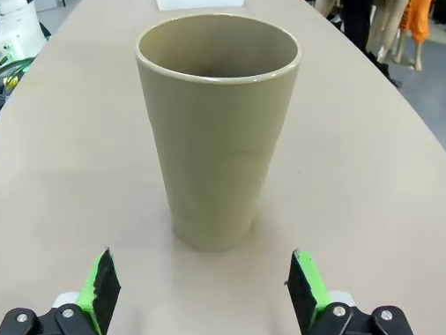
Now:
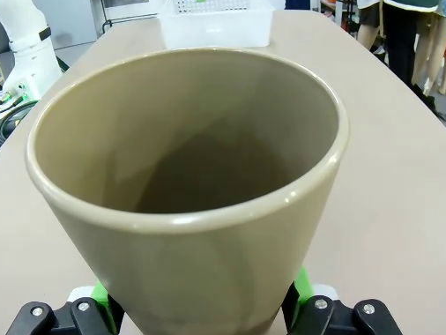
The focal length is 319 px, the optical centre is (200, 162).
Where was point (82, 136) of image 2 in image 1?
[173, 43]
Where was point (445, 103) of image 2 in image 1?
[399, 71]
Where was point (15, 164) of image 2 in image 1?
[32, 103]
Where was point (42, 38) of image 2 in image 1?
[28, 1]
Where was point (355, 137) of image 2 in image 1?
[313, 79]
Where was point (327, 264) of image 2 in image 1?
[298, 158]
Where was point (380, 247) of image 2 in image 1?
[335, 149]
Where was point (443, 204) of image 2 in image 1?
[382, 127]
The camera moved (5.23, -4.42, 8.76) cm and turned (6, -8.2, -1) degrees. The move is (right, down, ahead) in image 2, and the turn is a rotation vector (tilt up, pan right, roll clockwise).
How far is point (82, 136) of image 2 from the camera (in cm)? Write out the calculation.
Match in image 1: (173, 43)
Lens distortion: too large to triangulate
Estimated depth ≈ 10.5 cm
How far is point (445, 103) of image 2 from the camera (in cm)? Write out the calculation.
Match in image 1: (399, 71)
Lens distortion: too large to triangulate
Estimated depth ≈ 200.6 cm
